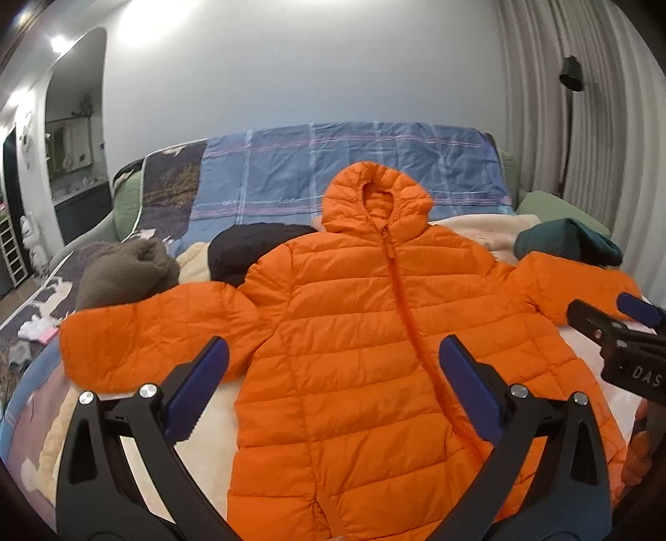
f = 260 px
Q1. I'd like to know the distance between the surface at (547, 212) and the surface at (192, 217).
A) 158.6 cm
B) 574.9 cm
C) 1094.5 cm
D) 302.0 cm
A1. A) 158.6 cm

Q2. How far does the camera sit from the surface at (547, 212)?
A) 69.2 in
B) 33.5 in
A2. B) 33.5 in

